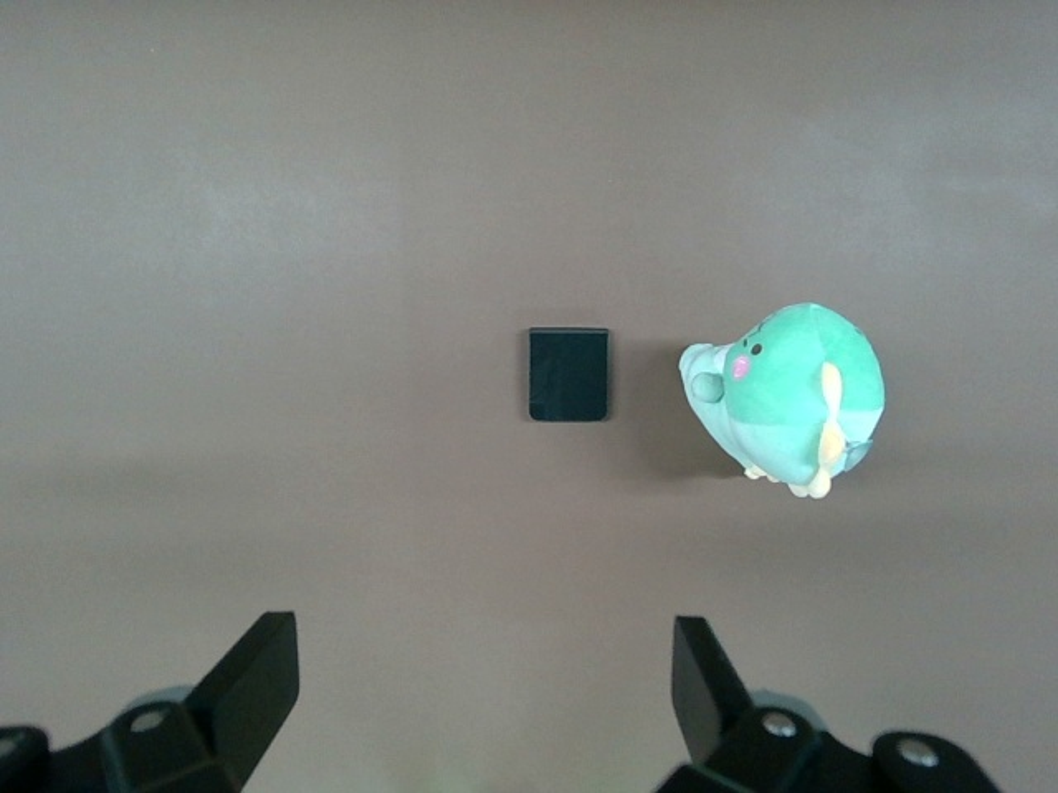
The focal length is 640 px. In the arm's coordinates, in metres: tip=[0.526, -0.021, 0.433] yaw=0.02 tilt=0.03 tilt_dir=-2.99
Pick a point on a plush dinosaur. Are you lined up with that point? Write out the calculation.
Plush dinosaur: pixel (787, 397)
Spot straight below the gripper: (532, 407)
Gap right in the picture ≈ 0.172 m
Gap up in the picture ≈ 0.028 m
Picture right, in the arm's axes = (cos(yaw), sin(yaw)) = (cos(0.02), sin(0.02)) = (1.000, 0.020)
Picture up, in the arm's axes = (-sin(yaw), cos(yaw)) = (-0.020, 1.000)
Move = gap right × picture right + gap up × picture up = 0.172 × (1.000, 0.020) + 0.028 × (-0.020, 1.000) = (0.171, 0.031) m
Goal = tip + move = (0.526, -0.021) + (0.171, 0.031) = (0.697, 0.010) m
Length of the move = √(0.171² + 0.031²) = 0.174 m
Lined up (within 0.02 m)? 0.174 ≥ 0.02, so no
